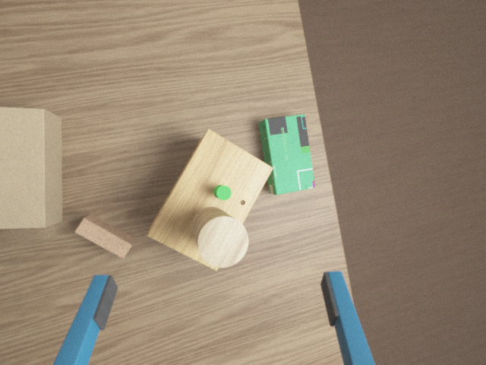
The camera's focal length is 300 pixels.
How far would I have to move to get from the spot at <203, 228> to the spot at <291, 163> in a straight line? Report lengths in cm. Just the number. 17.1
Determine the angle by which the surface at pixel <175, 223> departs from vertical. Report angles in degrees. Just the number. 90
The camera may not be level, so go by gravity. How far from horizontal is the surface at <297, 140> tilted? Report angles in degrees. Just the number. 0
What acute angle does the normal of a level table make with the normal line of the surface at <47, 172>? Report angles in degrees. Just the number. 88
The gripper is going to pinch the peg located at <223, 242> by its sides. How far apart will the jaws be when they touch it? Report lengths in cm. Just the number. 3.6
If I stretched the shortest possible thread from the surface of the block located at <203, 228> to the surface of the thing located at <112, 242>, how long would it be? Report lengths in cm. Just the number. 2.4
